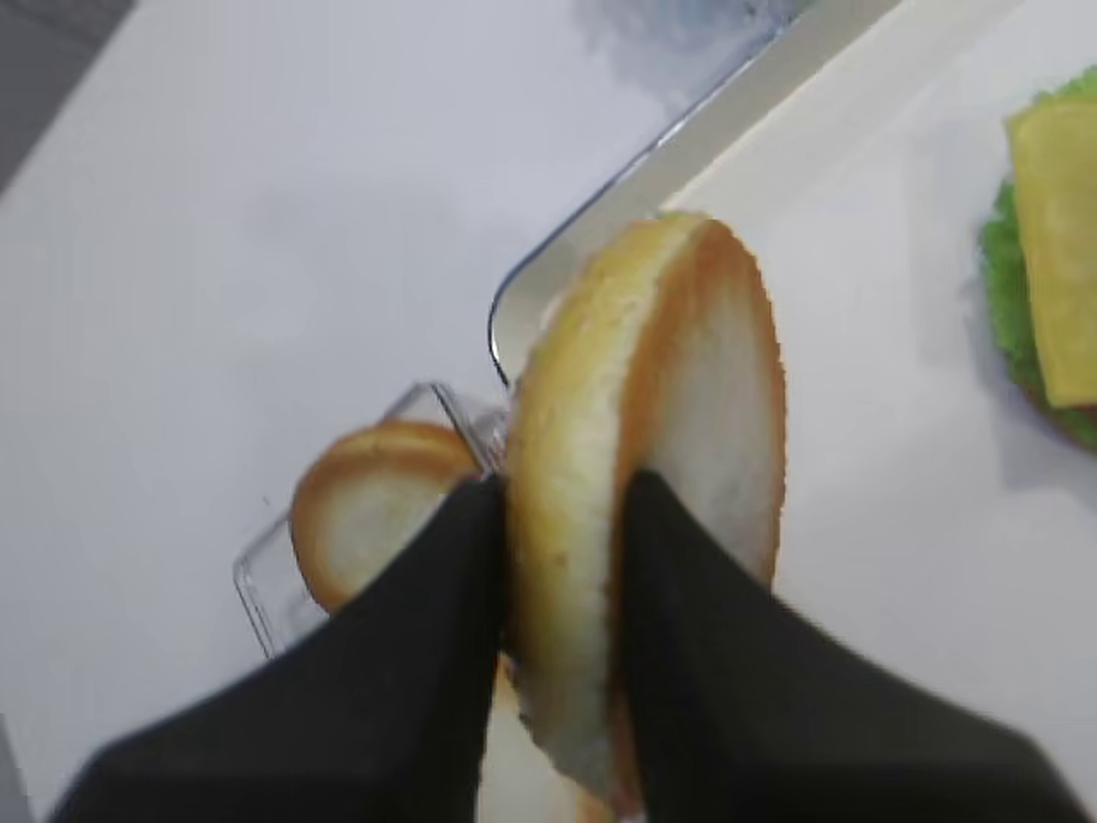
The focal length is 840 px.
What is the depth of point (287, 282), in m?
0.44
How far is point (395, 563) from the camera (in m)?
0.09
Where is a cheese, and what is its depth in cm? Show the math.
Pixel: (1053, 136)
Edge pixels: (1053, 100), (1053, 405)
Apparent size = 405 - 100 = 305 px
Real size ≈ 8.4 cm
Distance from the camera = focal length * real size / apparent size = 840 * 8.4 / 305 = 23.1 cm
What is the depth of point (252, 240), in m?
0.45
